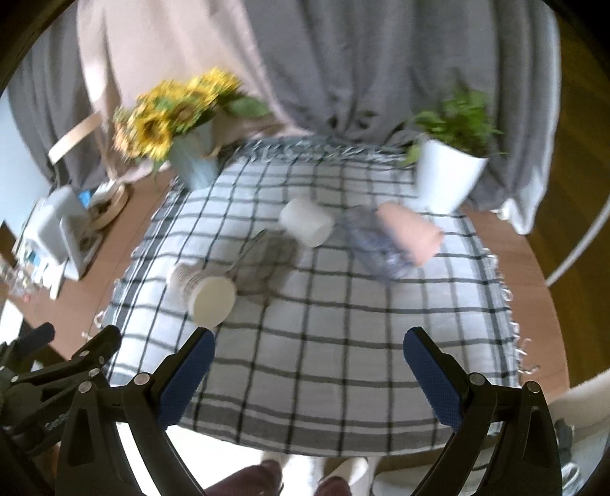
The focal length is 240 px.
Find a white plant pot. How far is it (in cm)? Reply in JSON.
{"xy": [448, 173], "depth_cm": 35.2}
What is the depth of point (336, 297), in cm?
32.9
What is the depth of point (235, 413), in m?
0.234
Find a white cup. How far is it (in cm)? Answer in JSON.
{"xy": [304, 218], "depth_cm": 34.7}
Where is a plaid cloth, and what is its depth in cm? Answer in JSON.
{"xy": [310, 372], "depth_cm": 26.6}
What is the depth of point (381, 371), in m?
0.263
